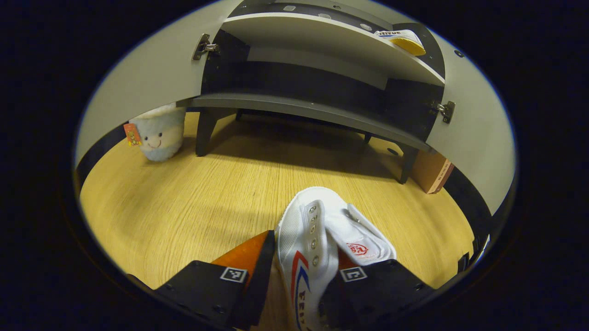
Range to the cabinet @ (322,78)? Roughly is fine. -> 0.39 meters
Give me the depth of the floor @ (193,202). Roughly is fine. -> 0.16 meters
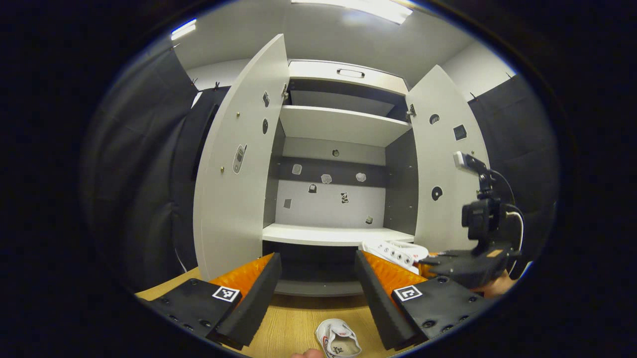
Range to the spot at (279,102)? Roughly is fine. -> 0.45 meters
Give me the depth of the open shoe cabinet @ (343,75). Roughly is fine. -> 0.50 meters
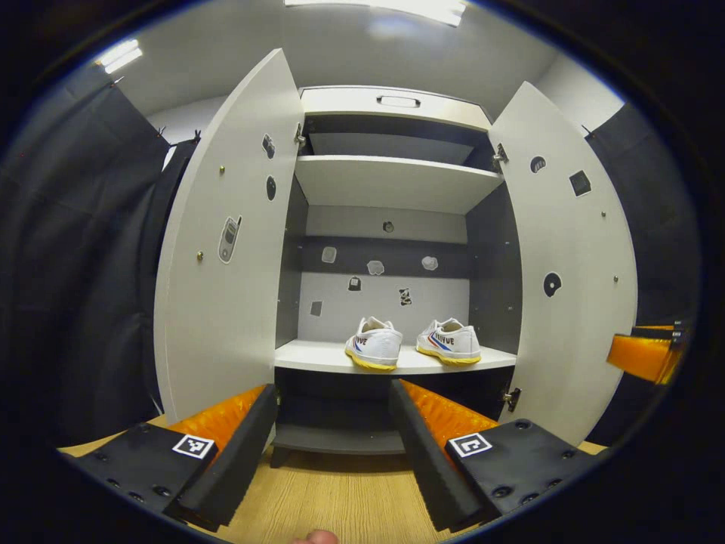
Range to the spot at (251,183)? Roughly is fine. -> 0.26 meters
Give me the depth of the shoe cabinet @ (395,103). Roughly is fine. -> 0.49 meters
